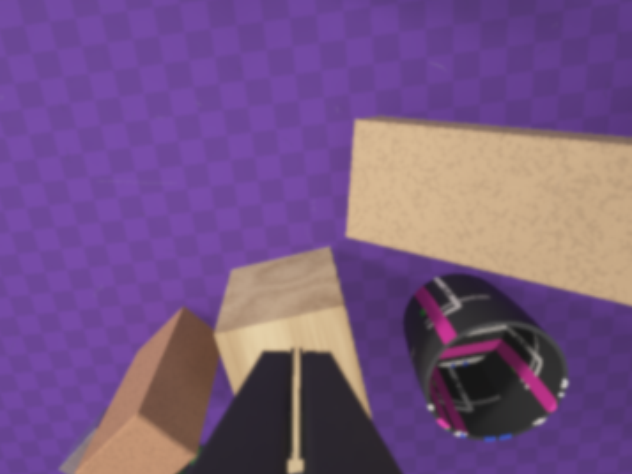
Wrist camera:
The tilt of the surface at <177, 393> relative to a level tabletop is 90 deg.
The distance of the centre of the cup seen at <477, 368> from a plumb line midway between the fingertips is 9 cm.
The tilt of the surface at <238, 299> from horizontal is 90 deg.
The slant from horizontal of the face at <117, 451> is 1 deg.
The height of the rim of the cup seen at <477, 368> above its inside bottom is 4 cm.
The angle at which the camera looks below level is 71 deg.
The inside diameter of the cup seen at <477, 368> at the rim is 5 cm.
